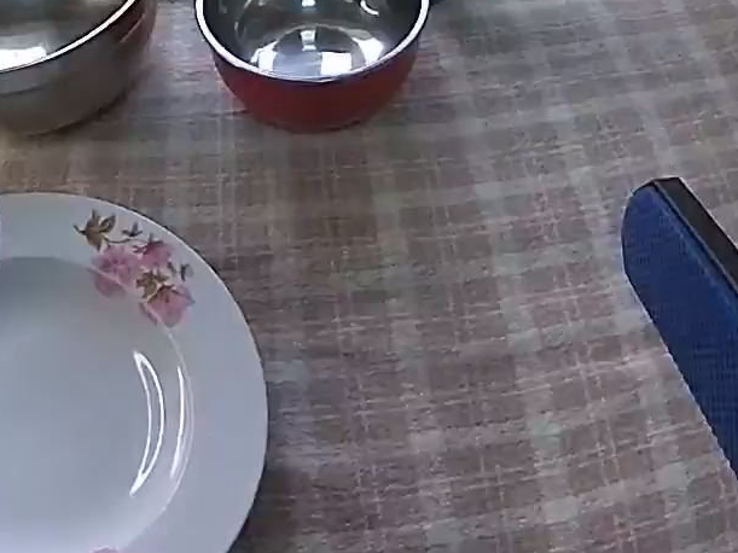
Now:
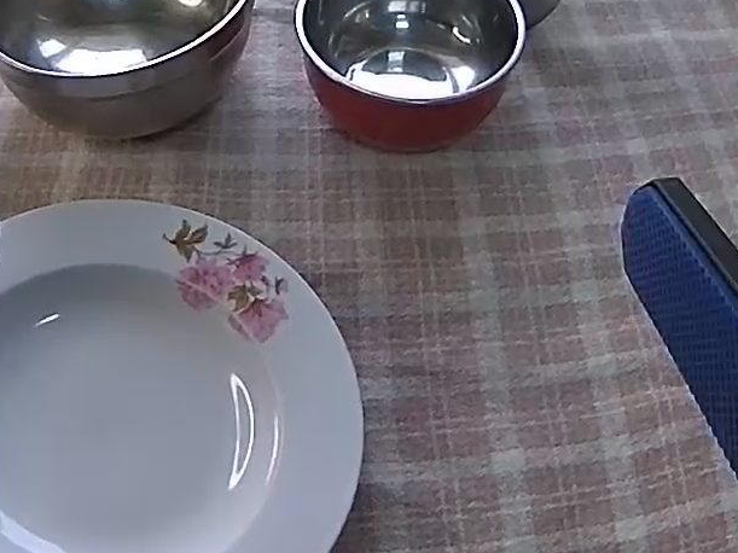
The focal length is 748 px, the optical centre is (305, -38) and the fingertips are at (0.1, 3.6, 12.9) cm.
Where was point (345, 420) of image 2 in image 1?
[250, 405]
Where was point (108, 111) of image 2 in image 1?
[20, 106]
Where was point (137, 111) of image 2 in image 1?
[48, 104]
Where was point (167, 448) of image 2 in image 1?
[80, 436]
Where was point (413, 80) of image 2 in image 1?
[323, 57]
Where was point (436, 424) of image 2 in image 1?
[352, 406]
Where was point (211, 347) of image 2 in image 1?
[122, 334]
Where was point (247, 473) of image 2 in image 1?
[158, 459]
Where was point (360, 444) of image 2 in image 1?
[268, 428]
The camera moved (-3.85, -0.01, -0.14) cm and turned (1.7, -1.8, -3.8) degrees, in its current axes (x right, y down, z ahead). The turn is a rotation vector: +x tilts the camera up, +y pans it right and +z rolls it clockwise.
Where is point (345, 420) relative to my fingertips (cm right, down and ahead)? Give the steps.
Same point in image 1: (250, 405)
Lens distortion: too large to triangulate
Estimated depth ≈ 23.5 cm
Right of the camera ≈ 1.4 cm
Down from the camera ≈ 16.7 cm
Offset = (right, down, depth) − fingertips = (1.4, 16.7, 23.5) − (0.1, 3.6, 12.9) = (1.3, 13.1, 10.6) cm
Between the fingers? no
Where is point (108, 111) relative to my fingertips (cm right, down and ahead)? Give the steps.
Same point in image 1: (20, 106)
Lens distortion: too large to triangulate
Estimated depth ≈ 32.5 cm
Right of the camera ≈ -8.9 cm
Down from the camera ≈ 6.7 cm
Offset = (right, down, depth) − fingertips = (-8.9, 6.7, 32.5) − (0.1, 3.6, 12.9) = (-9.0, 3.1, 19.6) cm
Between the fingers? no
